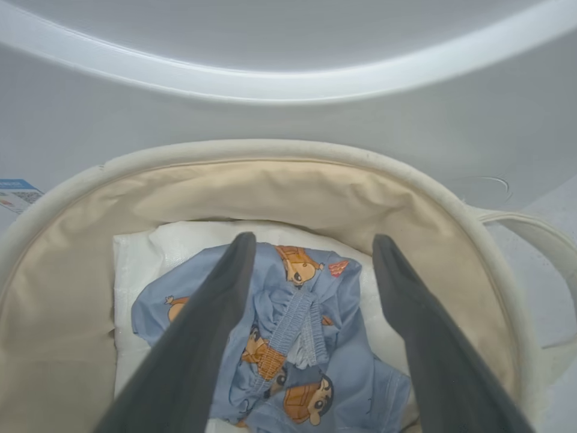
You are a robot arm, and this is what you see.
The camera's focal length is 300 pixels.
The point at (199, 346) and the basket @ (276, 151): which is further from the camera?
the basket @ (276, 151)
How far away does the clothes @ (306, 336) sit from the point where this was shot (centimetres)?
23.2 cm
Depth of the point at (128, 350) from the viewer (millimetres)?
241 mm
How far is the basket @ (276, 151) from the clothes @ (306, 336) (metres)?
0.142 m
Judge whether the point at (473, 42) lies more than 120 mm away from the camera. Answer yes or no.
yes
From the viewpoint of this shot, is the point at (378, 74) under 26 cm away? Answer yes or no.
yes
